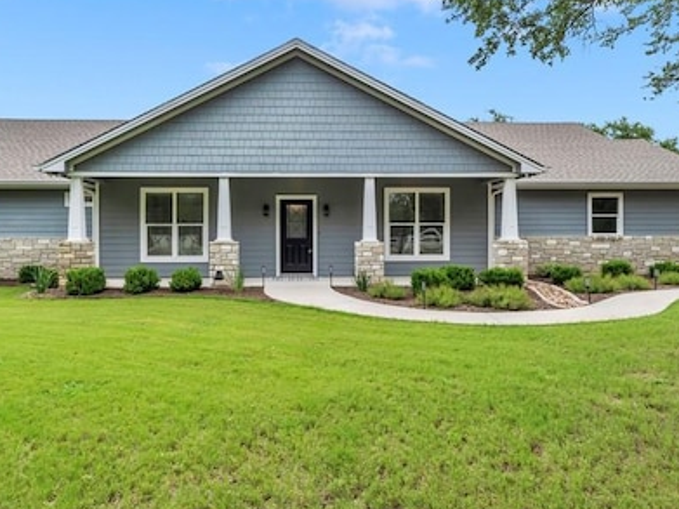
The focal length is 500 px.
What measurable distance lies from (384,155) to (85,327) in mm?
8062

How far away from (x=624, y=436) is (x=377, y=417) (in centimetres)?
200

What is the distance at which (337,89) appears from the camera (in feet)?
41.4

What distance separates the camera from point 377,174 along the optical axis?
12628 mm

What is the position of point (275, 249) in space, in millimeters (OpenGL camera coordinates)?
(-1846, 169, -14107)

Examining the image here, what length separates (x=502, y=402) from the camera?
4.82 metres

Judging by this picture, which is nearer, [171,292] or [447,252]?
[171,292]

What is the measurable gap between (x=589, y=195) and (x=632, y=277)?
3.56 metres

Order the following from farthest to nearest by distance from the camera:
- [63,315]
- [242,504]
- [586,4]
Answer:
[63,315], [586,4], [242,504]

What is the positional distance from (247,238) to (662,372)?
1042 cm

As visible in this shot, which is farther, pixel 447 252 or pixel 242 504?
pixel 447 252

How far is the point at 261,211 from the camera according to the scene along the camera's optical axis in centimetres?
1406

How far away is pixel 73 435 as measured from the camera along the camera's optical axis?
156 inches

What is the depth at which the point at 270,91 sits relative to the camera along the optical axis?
12.4m

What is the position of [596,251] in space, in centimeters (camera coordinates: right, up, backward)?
(774, 14, -1559)

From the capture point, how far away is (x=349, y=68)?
12.3 metres

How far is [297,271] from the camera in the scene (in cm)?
1424

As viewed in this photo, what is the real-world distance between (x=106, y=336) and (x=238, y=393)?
3.17 m

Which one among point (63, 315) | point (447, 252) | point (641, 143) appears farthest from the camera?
point (641, 143)

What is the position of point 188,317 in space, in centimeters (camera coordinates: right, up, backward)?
(-263, -107, -860)

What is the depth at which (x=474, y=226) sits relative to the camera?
14607mm

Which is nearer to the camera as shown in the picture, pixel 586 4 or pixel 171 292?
pixel 586 4

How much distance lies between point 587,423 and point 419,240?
1021cm
